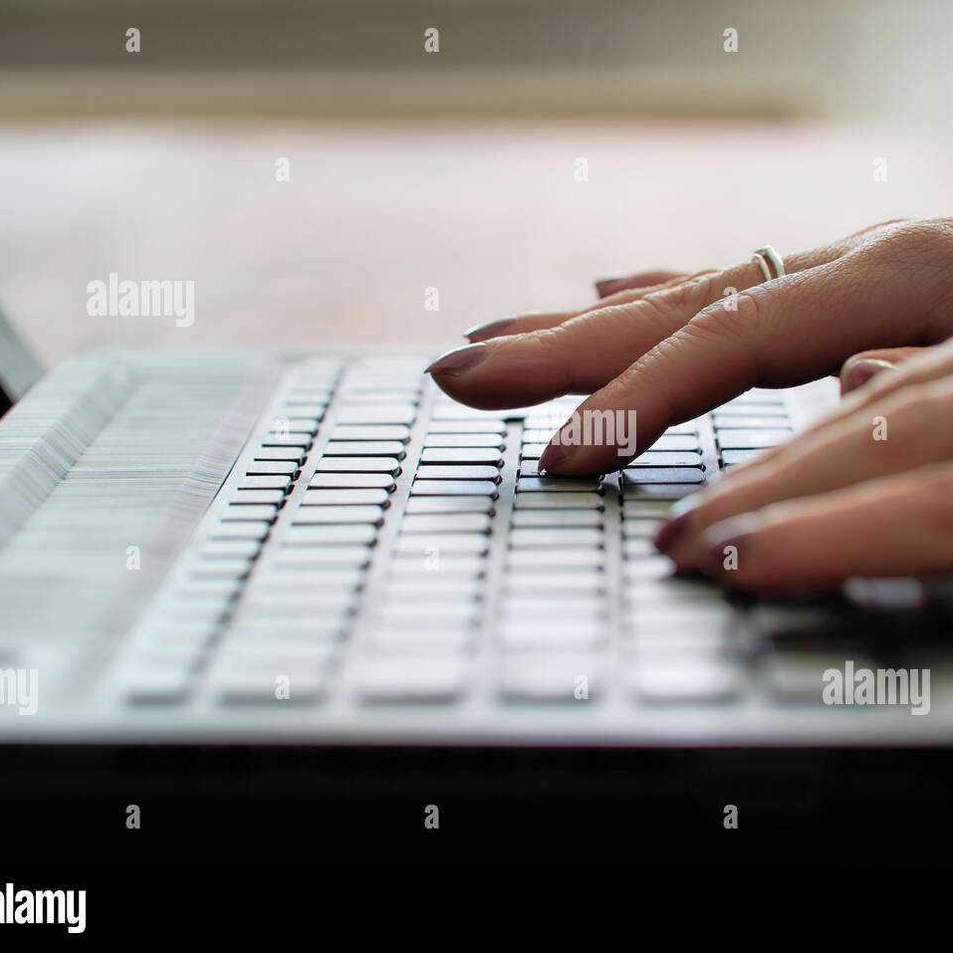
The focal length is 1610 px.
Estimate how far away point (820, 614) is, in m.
0.234
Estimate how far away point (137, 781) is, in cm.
21.6
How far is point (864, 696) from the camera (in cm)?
21.9
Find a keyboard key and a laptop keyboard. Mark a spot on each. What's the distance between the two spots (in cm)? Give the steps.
Keyboard key: pixel (412, 677), depth ≈ 22.2 cm
Laptop keyboard: pixel (449, 562), depth ≈ 25.3 cm
Gap in the image plane ≈ 1.5 cm
Depth gap = 25.3 - 22.2 = 3.1 cm
Distance = √(gap in the image plane² + depth gap²) = √(1.5² + 3.1²) = 3.4 cm
